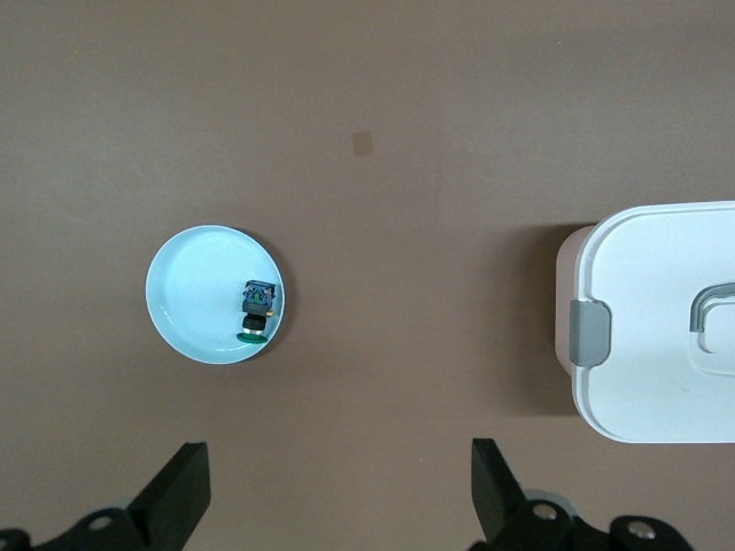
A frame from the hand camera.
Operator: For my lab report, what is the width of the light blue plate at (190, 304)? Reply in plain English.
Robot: It measures about 18.6 centimeters.
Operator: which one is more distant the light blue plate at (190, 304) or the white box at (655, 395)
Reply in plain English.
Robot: Looks like the light blue plate.
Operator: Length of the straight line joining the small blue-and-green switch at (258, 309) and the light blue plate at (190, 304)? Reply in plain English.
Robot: ~10.9 centimeters
